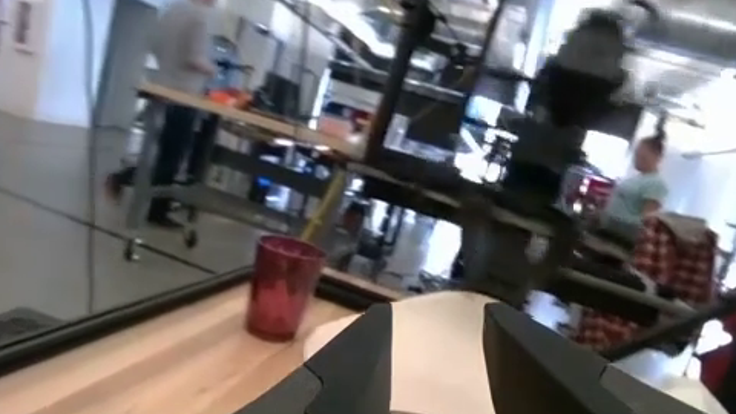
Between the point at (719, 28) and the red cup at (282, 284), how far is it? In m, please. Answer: The real-world distance between the red cup at (282, 284) and the point at (719, 28) is approximately 4.73 m.
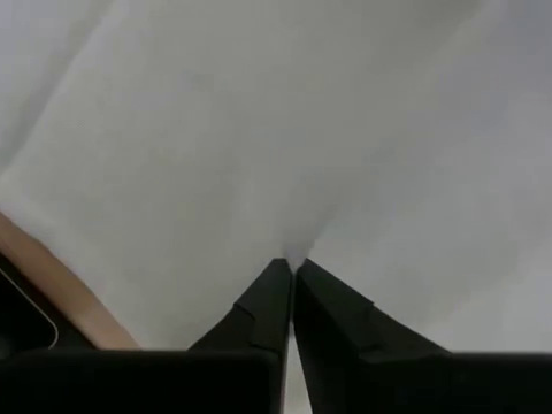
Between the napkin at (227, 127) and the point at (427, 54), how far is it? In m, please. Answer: The real-world distance between the point at (427, 54) and the napkin at (227, 127) is approximately 0.07 m.
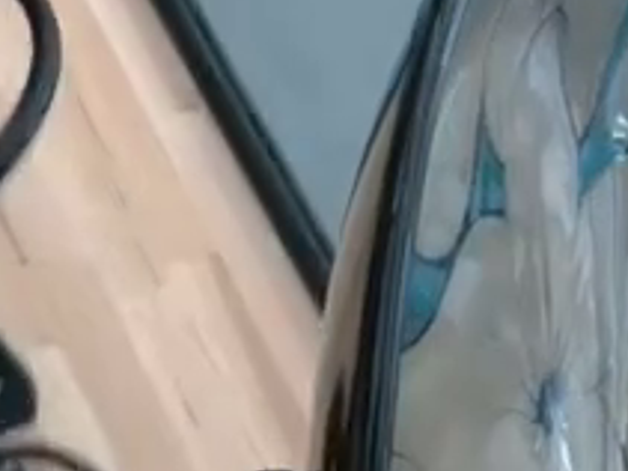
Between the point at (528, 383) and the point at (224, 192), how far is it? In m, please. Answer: The real-world distance between the point at (224, 192) and the point at (528, 383) is approximately 0.48 m.
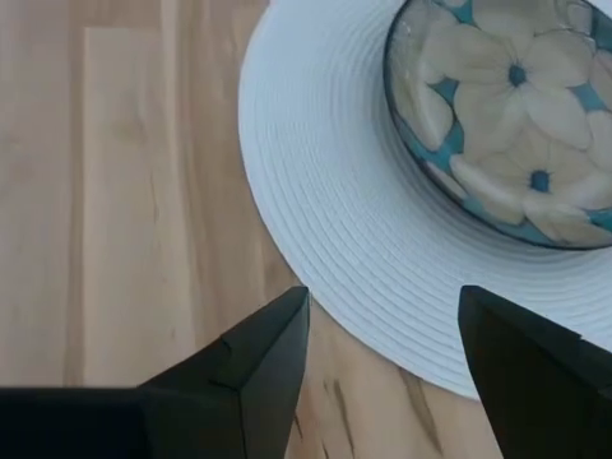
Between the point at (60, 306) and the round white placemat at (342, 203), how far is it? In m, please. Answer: The real-world distance between the round white placemat at (342, 203) and the point at (60, 306) is approximately 0.15 m.
